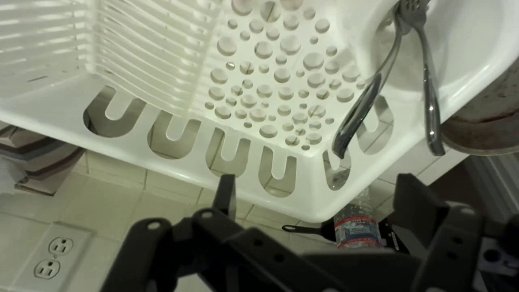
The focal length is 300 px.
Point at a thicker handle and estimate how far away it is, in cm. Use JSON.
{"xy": [433, 132], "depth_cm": 26.0}
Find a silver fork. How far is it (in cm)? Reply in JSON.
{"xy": [415, 13], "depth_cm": 27.0}
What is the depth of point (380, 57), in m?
0.276
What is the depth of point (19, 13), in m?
0.290
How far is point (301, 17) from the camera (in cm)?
34.4
